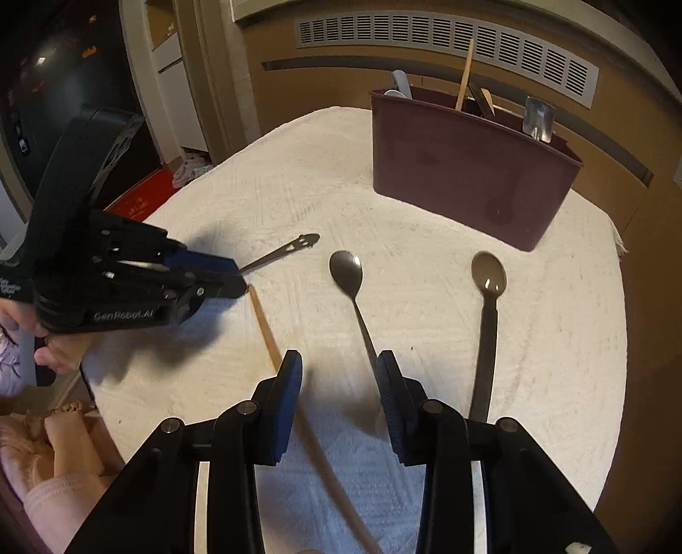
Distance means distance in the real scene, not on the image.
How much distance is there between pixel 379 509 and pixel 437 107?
0.870 ft

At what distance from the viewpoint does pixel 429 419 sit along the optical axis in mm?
69

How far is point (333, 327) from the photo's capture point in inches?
6.71

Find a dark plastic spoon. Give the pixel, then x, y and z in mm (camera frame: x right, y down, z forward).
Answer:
(488,273), at (120, -13, 188)

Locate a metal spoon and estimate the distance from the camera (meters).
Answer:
(346, 269), 0.197 meters

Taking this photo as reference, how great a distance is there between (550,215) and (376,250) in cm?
16.1

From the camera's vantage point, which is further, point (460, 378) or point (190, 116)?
point (190, 116)

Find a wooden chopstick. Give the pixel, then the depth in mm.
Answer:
(264,324), 174 mm

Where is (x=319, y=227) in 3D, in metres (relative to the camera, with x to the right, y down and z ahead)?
(-0.018, -0.055, 0.228)

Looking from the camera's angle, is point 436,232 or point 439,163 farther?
point 436,232

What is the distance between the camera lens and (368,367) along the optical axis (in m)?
0.154

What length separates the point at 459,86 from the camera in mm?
308

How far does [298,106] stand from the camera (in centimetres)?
54.3

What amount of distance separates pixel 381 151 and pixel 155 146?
83.03 inches

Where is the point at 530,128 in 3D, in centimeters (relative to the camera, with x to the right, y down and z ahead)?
(18.0, -15.2, 16.2)

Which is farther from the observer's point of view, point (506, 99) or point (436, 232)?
point (506, 99)

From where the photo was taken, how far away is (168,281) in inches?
4.82

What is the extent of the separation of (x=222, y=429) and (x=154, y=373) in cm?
14.0

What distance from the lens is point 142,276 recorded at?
4.39 inches

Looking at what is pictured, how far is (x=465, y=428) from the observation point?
0.062 meters
